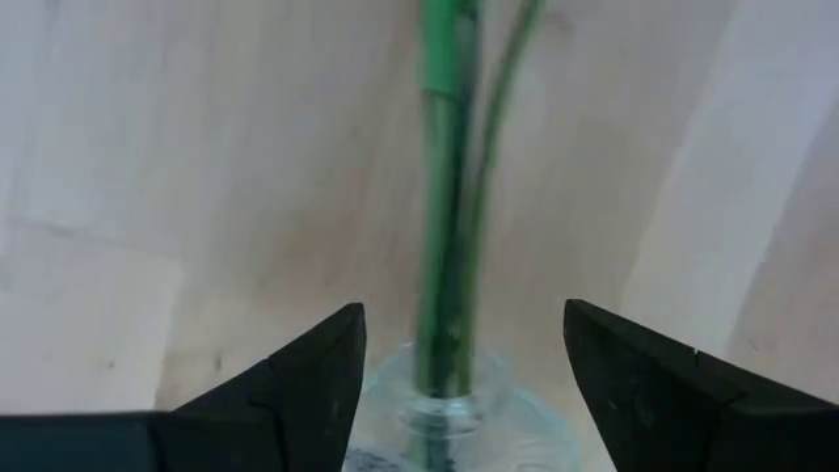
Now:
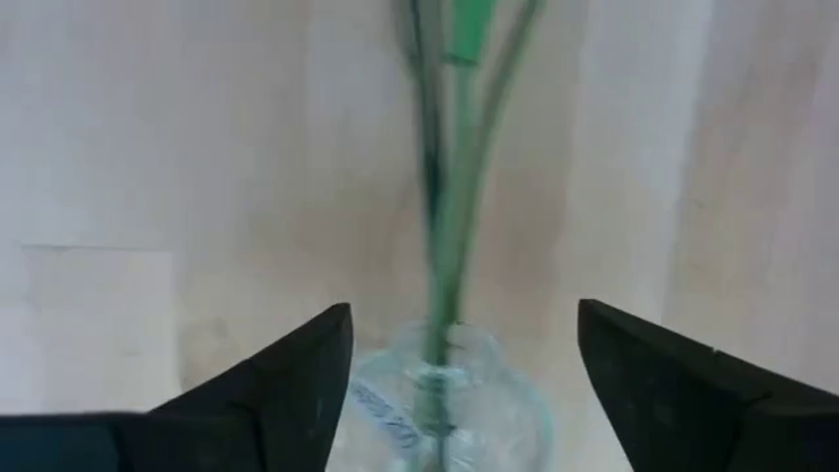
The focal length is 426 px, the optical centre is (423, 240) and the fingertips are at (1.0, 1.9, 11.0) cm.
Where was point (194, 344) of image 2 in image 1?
[181, 367]
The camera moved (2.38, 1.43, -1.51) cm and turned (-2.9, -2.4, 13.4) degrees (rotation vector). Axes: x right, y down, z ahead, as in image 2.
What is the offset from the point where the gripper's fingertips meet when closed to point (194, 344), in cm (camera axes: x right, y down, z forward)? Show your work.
Match in image 1: (181, 367)
Lens distortion: small
Without the rotation = (181, 367) rotated by (2.9, 2.4, -13.4) degrees = (240, 390)
Disparity in x = 240 − 194 = 46 px
Pixels from centre = 240 − 423 = -183 px
Depth = (focal length × move right − pixels from centre × move ahead) / disparity = (426 × 2.38 − (-183) × (-1.51)) / 46 = (1013.88 − 276.33) / 46 = 737.55 / 46 = 16.0 cm
Right of the camera = (x − centre x) × depth / focal length = (194 − 423) × 16.0 / 426 = -8.6 cm
Down from the camera = (y − centre y) × depth / focal length = (344 − 240) × 16.0 / 426 = 3.9 cm
From the fingertips = (right, down, depth) − fingertips = (-8.6, 3.9, 16.0) − (1.0, 1.9, 11.0) = (-9.6, 2.0, 5.0) cm
Between the fingers? no
